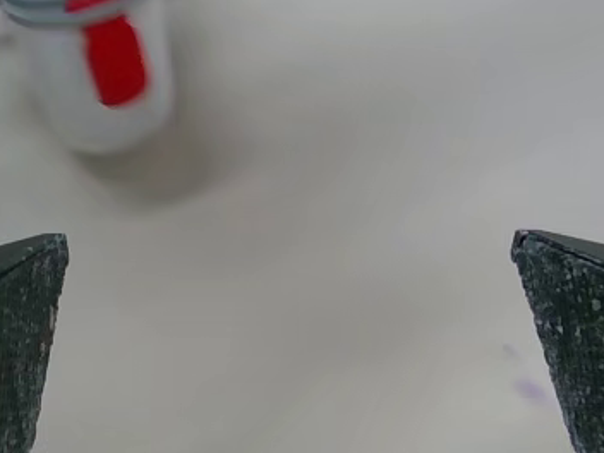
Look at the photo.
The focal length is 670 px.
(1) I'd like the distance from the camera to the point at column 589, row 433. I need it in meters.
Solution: The point at column 589, row 433 sits about 0.089 m away.
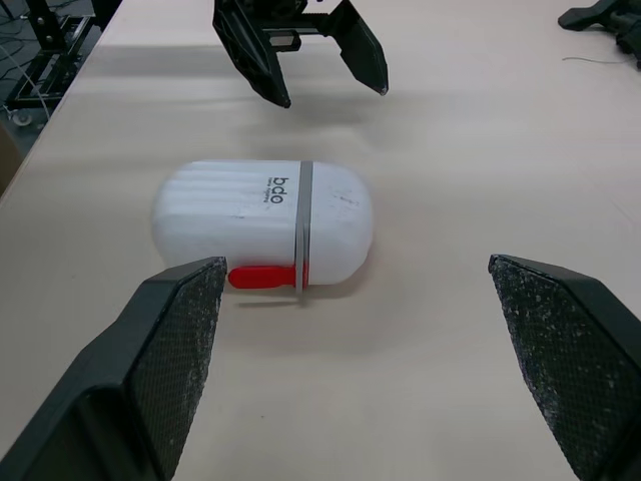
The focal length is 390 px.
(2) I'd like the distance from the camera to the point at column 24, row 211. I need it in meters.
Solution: The point at column 24, row 211 sits about 0.224 m away.
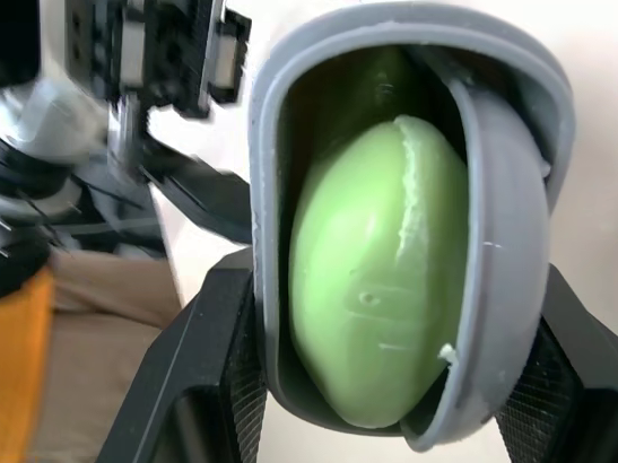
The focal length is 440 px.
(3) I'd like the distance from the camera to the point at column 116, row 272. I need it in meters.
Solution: The point at column 116, row 272 sits about 0.883 m away.
